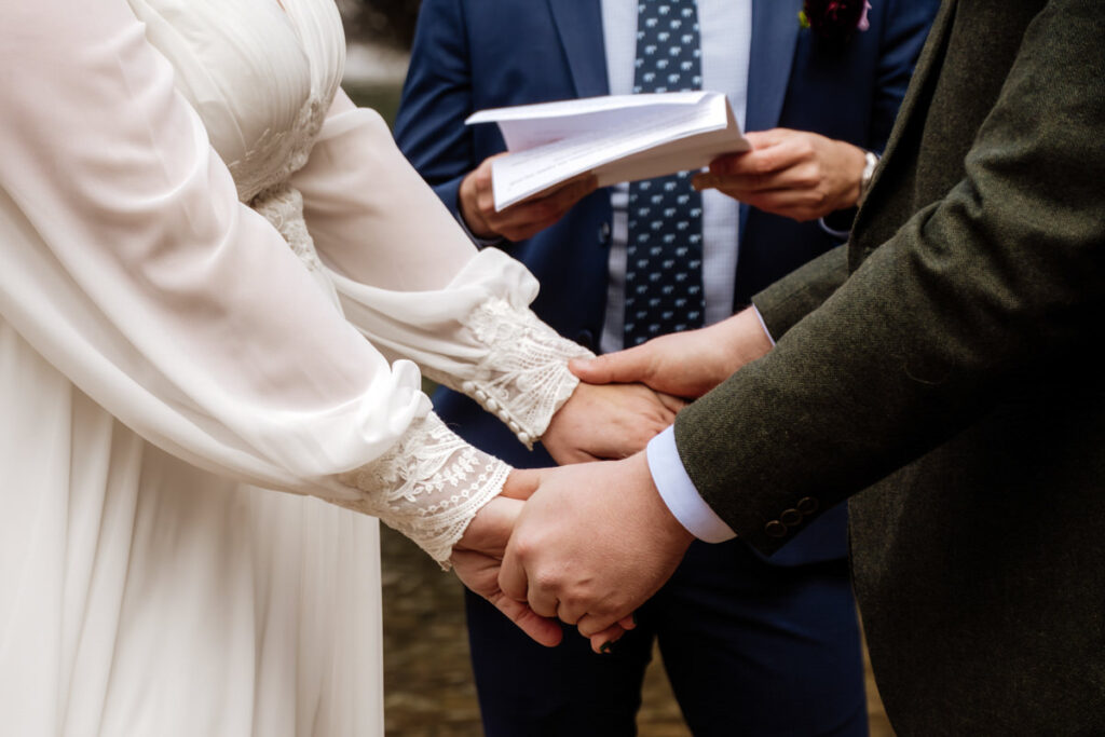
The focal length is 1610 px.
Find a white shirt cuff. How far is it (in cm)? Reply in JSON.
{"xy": [683, 491], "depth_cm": 134.7}
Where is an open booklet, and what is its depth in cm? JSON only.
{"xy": [609, 139], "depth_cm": 154.5}
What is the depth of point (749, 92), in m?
1.739
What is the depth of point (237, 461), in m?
1.237
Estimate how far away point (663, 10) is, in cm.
173.0
